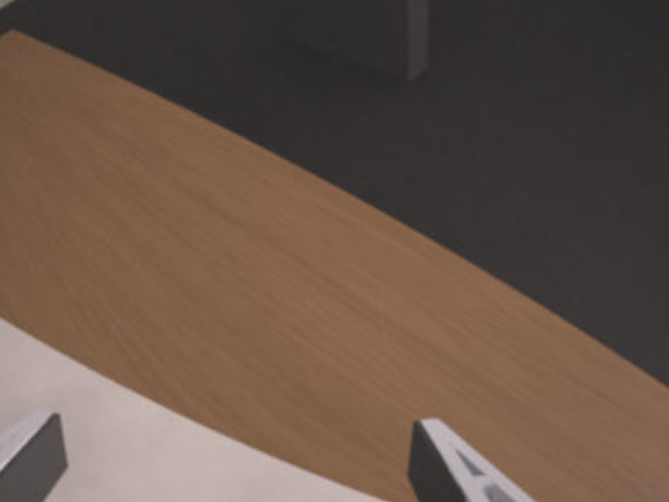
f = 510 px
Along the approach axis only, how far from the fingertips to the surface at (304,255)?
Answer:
14.8 centimetres
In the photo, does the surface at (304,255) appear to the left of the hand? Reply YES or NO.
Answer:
NO
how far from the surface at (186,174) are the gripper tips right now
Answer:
22.4 centimetres
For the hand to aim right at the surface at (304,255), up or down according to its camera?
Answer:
up
